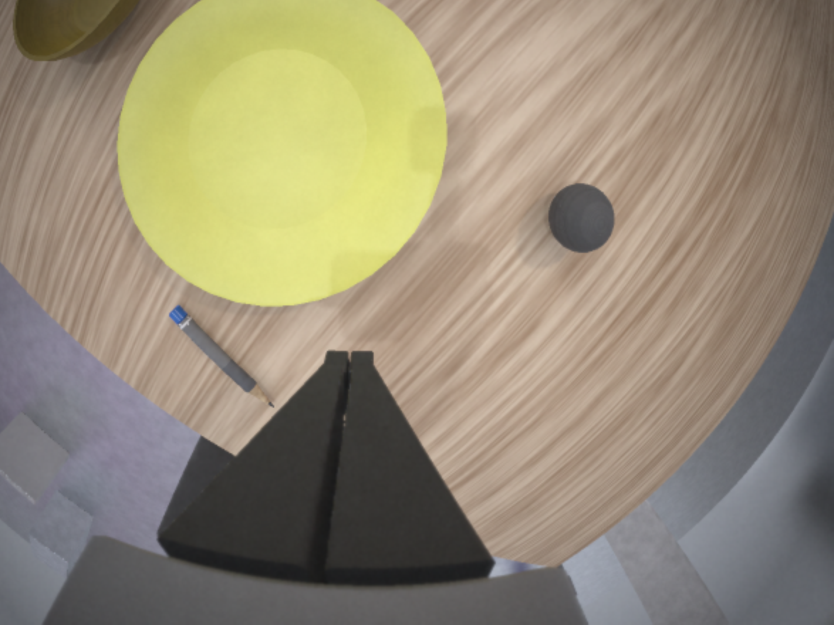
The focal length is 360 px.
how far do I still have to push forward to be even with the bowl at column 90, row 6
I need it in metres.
About 0.060 metres.
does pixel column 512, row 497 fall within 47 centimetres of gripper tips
Yes.
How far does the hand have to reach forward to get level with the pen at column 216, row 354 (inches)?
About 2.5 inches.
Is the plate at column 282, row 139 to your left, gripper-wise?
Yes.
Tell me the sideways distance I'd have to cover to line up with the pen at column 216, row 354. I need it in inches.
3.5 inches to the left.
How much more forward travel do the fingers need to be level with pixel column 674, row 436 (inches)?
About 3.9 inches.
